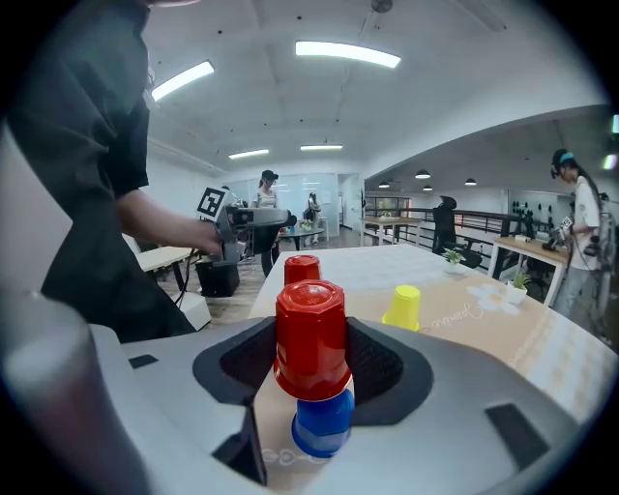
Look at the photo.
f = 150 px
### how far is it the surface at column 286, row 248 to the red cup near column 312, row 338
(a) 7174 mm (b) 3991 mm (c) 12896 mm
(b)

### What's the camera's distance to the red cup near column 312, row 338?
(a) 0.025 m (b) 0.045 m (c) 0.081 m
(c)

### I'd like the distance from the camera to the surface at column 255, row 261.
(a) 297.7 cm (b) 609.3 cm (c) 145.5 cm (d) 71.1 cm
(a)

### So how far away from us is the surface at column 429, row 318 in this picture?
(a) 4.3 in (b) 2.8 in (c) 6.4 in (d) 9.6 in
(d)

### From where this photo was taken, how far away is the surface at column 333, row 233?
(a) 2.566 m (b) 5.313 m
(b)

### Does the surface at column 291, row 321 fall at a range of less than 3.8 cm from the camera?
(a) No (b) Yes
(a)

